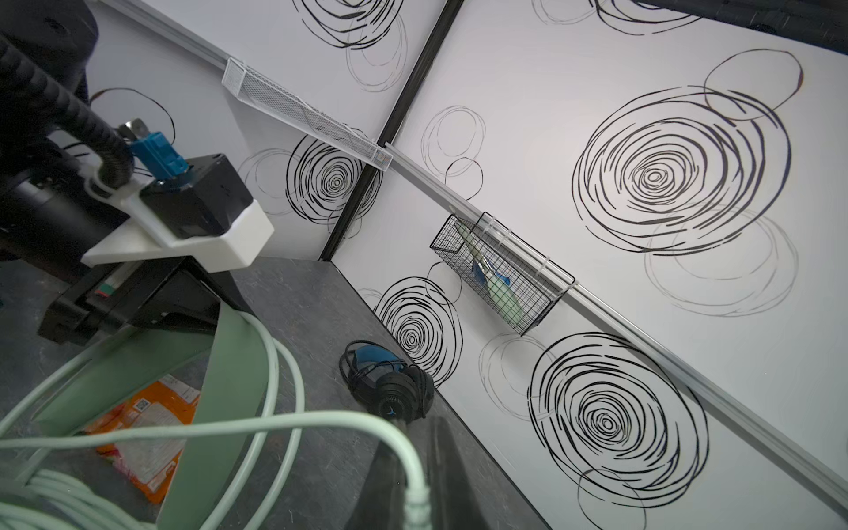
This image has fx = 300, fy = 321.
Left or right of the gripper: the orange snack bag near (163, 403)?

Left.

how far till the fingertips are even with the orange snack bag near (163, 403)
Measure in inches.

Roughly 7.7 inches ahead of the tips.

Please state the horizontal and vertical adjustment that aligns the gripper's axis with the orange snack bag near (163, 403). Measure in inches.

It's 12.2 inches to the left and 8.8 inches down.

